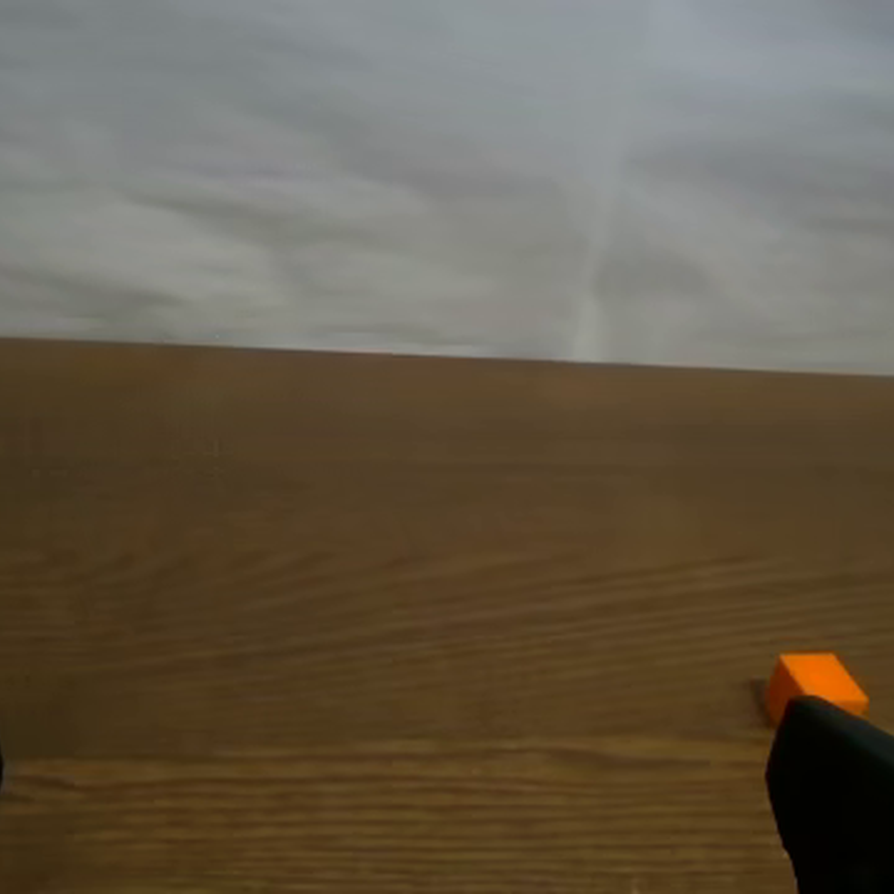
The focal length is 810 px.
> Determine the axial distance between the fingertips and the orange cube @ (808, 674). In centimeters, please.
~19.7 cm
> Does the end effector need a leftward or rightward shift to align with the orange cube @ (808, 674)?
right
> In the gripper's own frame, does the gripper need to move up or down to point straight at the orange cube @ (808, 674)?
down
